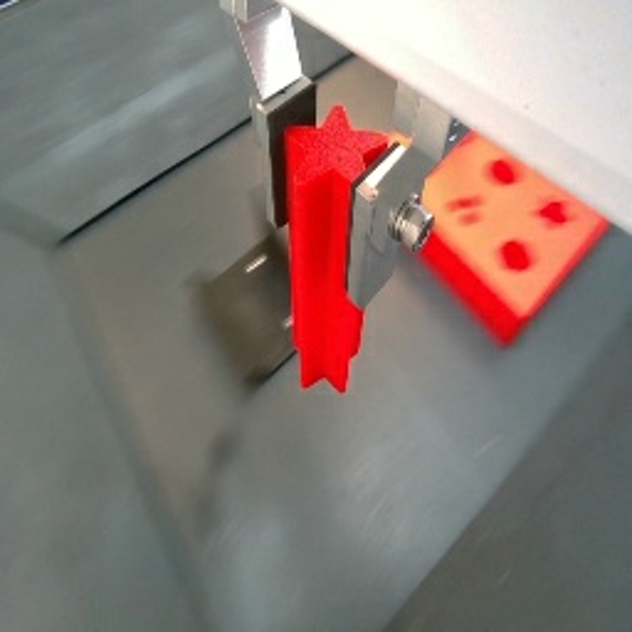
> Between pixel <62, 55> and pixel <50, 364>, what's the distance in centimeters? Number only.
31.8
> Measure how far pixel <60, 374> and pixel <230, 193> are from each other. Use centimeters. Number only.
26.5
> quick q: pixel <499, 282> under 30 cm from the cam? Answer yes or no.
no
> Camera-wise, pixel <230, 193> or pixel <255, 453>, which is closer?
pixel <255, 453>
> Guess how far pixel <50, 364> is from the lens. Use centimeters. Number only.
39.0
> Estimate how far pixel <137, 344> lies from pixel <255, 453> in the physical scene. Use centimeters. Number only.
17.3
